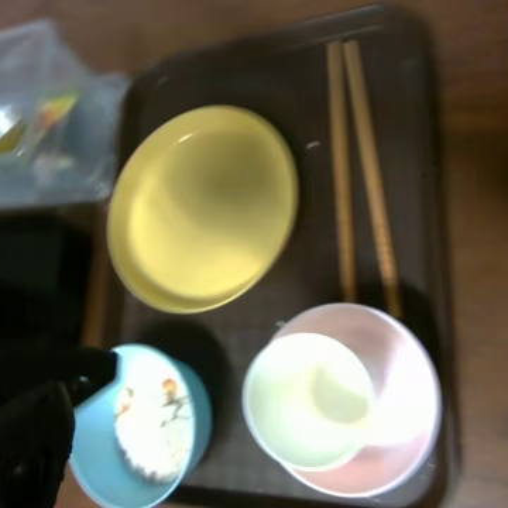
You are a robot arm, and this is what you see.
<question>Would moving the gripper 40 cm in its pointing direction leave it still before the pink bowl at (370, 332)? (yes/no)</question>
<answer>no</answer>
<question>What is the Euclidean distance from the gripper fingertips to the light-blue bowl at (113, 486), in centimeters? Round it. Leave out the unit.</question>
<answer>33</answer>
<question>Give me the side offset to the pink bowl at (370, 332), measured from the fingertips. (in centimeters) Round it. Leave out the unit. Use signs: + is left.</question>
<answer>-5</answer>
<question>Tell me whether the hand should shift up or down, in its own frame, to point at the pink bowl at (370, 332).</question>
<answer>down</answer>
